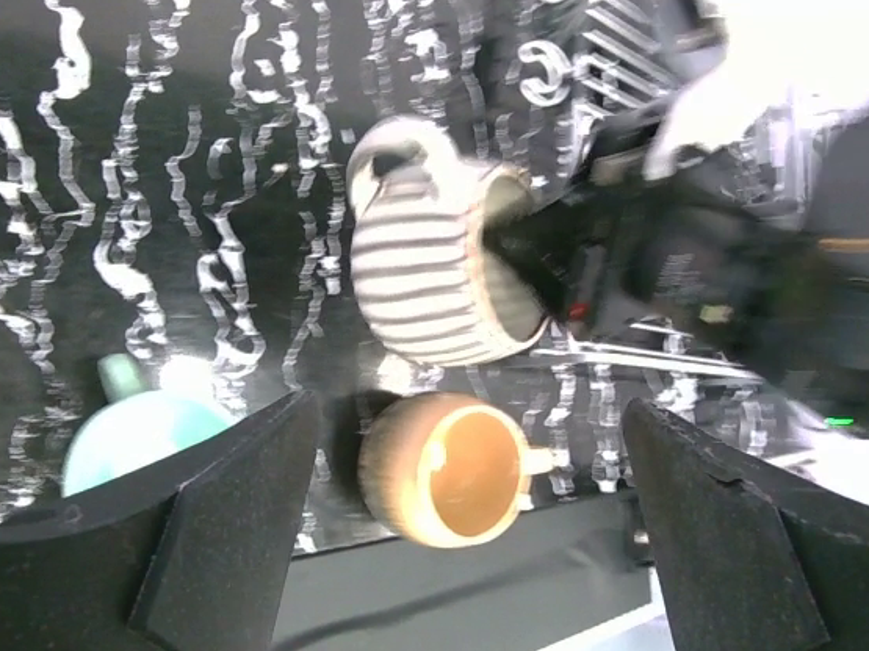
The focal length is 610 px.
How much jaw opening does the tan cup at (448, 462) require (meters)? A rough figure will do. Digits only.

0.11

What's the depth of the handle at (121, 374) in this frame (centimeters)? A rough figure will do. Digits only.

30

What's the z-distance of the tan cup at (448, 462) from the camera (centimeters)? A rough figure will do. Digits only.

43

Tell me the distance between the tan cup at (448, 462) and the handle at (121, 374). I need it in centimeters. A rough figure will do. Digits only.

21

